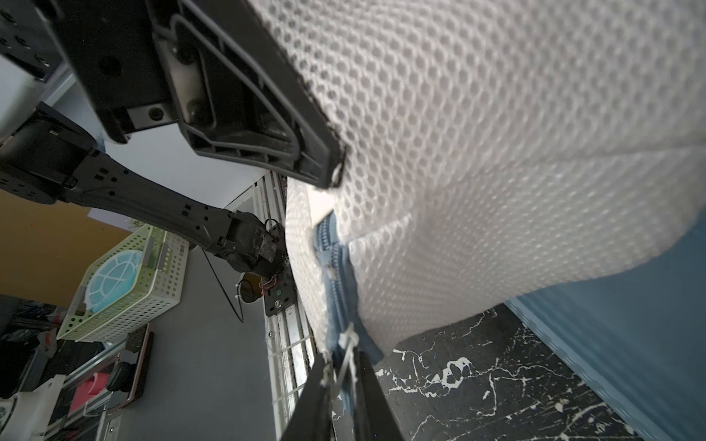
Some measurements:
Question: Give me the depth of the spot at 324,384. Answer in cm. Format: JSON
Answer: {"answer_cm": 7.4}

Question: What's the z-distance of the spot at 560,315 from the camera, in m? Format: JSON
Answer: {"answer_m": 0.284}

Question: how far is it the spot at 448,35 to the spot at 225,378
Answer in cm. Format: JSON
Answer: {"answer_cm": 57.1}

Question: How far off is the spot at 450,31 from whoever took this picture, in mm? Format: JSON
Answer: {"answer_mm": 63}

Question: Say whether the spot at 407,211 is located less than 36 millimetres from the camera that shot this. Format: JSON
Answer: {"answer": false}

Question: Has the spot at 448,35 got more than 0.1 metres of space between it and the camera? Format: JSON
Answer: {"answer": false}

